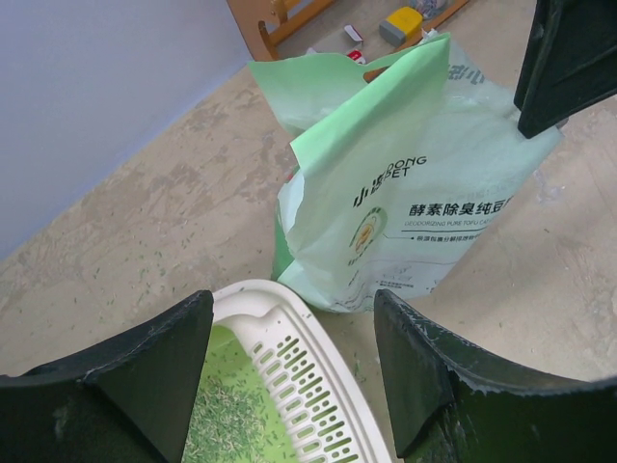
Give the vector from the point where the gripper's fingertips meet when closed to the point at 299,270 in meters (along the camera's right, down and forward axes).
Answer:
(-0.005, 0.008, 0.202)

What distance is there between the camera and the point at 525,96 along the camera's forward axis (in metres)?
0.239

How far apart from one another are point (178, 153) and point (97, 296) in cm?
23.7

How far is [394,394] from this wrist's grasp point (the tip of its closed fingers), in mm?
53

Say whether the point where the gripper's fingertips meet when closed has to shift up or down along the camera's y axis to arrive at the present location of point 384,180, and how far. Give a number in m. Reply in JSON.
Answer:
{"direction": "up", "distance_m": 0.059}

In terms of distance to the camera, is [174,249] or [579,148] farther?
[174,249]

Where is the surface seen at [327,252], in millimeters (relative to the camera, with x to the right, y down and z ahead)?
(9, 11, 245)

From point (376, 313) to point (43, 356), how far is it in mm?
551

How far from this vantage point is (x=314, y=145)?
174 millimetres

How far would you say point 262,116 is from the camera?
0.559 metres

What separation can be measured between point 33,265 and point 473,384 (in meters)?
0.679

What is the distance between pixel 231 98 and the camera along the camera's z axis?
23.02 inches

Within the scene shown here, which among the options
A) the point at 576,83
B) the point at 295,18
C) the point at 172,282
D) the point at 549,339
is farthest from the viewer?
the point at 295,18

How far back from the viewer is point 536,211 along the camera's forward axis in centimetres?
42.3

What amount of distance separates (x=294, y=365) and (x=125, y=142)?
17.74 inches

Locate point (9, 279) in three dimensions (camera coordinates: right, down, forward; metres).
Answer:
(-0.466, 0.068, 0.568)

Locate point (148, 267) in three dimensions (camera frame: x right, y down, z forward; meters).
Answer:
(-0.227, 0.045, 0.516)

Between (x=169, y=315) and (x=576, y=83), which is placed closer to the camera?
(x=169, y=315)

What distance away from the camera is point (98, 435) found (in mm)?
68

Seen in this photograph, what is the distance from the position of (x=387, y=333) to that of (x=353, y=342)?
310mm

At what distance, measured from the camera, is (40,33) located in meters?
0.423

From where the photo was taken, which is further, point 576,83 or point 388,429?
point 388,429

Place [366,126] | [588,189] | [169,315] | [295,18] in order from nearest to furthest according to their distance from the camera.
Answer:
[169,315] → [366,126] → [588,189] → [295,18]

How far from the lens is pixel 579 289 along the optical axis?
1.268 feet

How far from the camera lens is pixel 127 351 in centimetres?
8.5

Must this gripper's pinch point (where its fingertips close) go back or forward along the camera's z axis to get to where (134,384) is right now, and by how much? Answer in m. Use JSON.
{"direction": "back", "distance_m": 0.067}

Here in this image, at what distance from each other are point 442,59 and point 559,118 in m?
0.108
